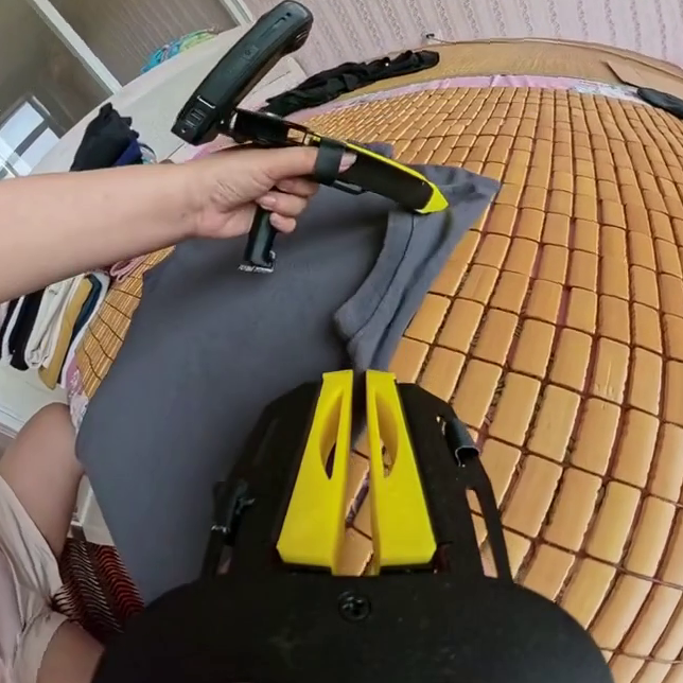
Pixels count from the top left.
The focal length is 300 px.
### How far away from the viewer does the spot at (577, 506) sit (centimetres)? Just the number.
9.3

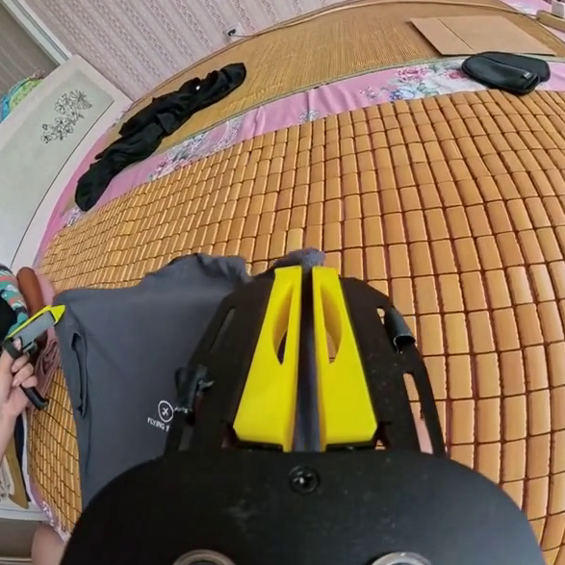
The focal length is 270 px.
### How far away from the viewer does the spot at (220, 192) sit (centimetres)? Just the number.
41.9

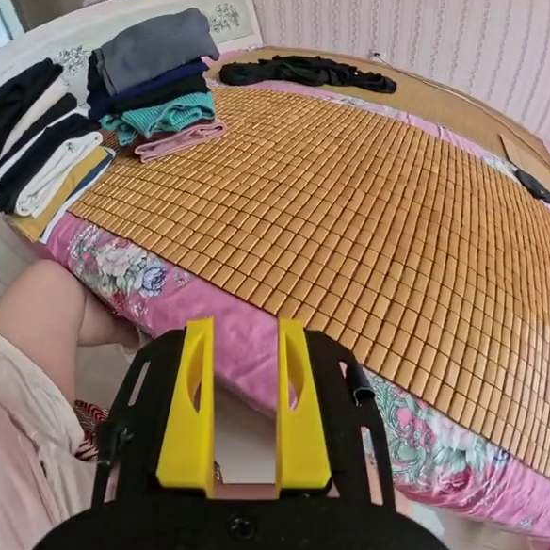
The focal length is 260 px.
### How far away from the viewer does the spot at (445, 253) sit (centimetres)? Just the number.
43.3

